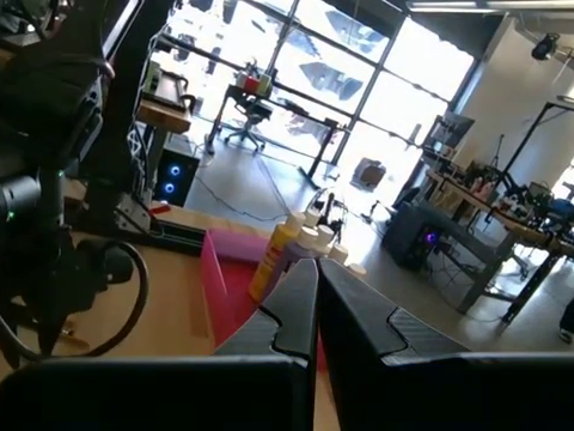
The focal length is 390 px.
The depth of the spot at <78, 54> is 0.338 metres.
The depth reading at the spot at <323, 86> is 4.466 metres.
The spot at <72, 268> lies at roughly 0.332 metres from the camera.
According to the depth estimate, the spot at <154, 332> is 0.503 metres from the camera.
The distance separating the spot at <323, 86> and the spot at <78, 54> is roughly 4.383 metres.
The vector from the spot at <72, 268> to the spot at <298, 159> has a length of 4.477 metres.
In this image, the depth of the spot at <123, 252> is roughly 0.411 metres.
